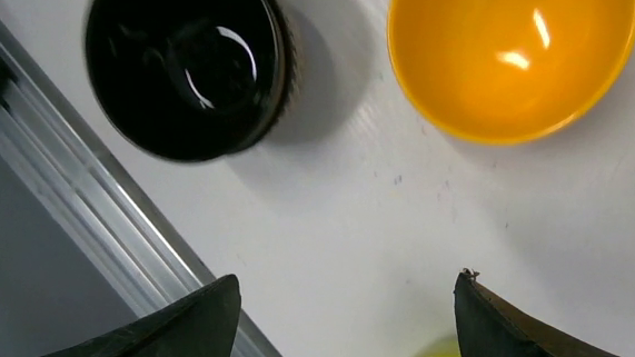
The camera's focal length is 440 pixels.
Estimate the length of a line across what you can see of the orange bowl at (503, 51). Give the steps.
Actual size: about 10.7 cm
Opposite edges: (390, 56), (628, 56)
Size in pixels = 628 - 390 = 238 px
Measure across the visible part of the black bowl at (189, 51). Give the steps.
Actual size: about 11.4 cm
Opposite edges: (87, 64), (293, 64)
Size in pixels = 293 - 87 = 206 px
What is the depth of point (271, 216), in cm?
33.9
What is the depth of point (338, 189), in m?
0.31
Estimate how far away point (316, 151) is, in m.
0.31
